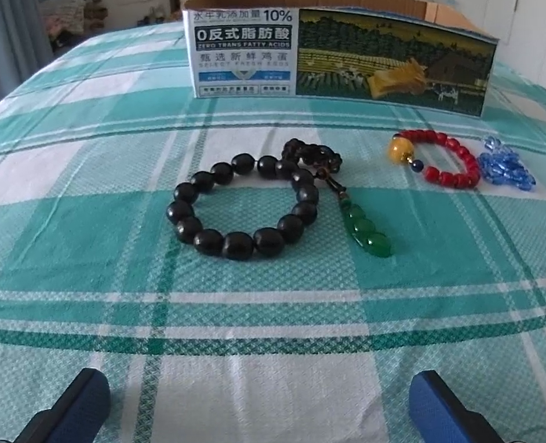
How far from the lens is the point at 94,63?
16.89 inches

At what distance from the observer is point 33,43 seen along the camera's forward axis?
136.8 cm

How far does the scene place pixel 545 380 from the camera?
10.5 centimetres

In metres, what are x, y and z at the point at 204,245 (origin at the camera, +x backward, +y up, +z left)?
(-0.147, -0.010, 0.028)

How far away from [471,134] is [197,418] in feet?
0.965

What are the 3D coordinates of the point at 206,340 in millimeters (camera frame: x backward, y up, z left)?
(-120, -42, 24)

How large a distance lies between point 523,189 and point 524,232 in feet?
0.179

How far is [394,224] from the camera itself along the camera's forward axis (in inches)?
6.77

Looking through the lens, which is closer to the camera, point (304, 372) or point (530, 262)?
point (304, 372)

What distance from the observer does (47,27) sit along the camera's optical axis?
5.057 ft

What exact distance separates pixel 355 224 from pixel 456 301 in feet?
0.190

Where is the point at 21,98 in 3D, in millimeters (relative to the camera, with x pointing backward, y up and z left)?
(-353, 169, 312)

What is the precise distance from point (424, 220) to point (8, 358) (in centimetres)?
20.4

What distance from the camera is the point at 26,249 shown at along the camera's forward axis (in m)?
0.153

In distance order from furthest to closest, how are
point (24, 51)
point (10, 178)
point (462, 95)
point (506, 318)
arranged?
point (24, 51)
point (462, 95)
point (10, 178)
point (506, 318)

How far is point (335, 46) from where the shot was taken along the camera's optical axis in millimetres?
266

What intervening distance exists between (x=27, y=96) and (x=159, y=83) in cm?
19.2

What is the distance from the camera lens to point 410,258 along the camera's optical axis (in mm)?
155

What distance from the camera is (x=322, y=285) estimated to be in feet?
0.463

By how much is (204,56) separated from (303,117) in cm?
9.7

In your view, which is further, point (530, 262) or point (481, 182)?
point (481, 182)

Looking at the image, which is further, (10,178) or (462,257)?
(10,178)

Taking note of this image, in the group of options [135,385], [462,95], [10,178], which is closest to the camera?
[135,385]
